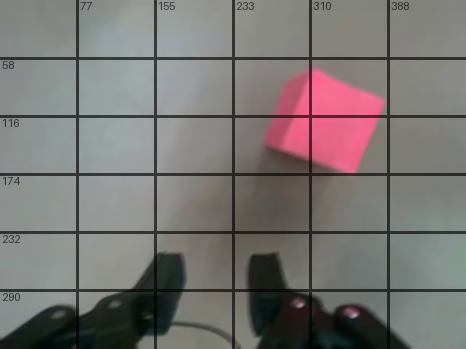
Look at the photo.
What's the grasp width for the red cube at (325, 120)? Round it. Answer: Looks like 3 in.
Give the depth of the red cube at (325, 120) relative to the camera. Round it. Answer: Maybe 8 in.
